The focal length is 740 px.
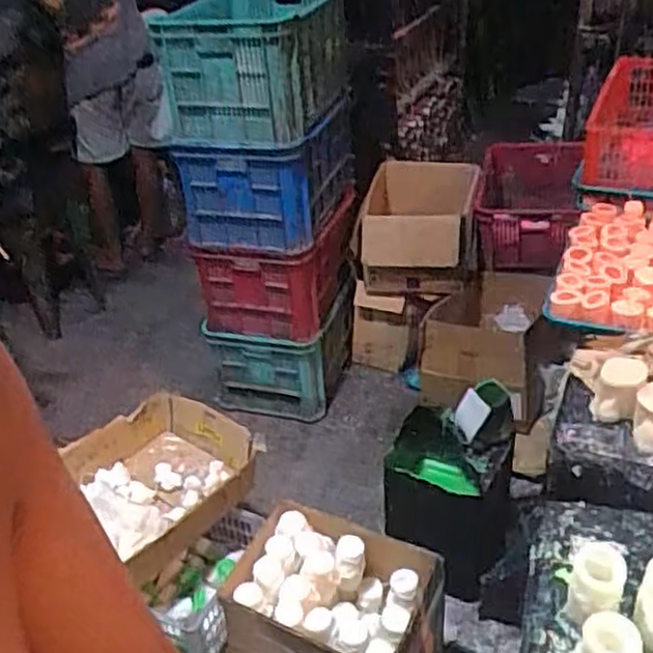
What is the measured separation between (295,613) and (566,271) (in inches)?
30.17

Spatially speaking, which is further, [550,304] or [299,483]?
[299,483]

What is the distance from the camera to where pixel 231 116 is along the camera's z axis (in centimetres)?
162.1

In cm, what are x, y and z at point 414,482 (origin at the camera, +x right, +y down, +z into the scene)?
(17.7, 31.5, 150.7)

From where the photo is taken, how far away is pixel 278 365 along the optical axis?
6.496ft

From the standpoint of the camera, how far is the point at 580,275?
1.331m

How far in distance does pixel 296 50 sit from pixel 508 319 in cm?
90.4

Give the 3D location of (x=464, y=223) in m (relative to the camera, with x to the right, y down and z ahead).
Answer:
(0.377, -0.281, 2.026)

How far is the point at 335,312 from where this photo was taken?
211.2cm

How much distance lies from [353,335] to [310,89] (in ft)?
2.608

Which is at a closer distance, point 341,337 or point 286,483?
point 286,483

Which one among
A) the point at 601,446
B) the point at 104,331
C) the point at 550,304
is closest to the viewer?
the point at 601,446

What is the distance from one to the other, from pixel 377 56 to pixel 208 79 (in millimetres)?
1145

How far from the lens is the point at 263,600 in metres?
1.313

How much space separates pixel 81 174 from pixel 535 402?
5.565 feet

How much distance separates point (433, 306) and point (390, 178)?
0.393 metres

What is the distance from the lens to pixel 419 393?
2.043 metres

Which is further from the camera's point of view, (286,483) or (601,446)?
(286,483)

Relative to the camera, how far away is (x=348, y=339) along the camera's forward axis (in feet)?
7.074

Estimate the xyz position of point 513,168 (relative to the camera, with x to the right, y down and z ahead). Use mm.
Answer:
(599, -506, 2377)

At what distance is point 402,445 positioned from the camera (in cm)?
169.9

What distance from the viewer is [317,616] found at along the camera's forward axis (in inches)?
50.39

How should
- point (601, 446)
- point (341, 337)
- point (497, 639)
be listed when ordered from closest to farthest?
point (601, 446)
point (497, 639)
point (341, 337)
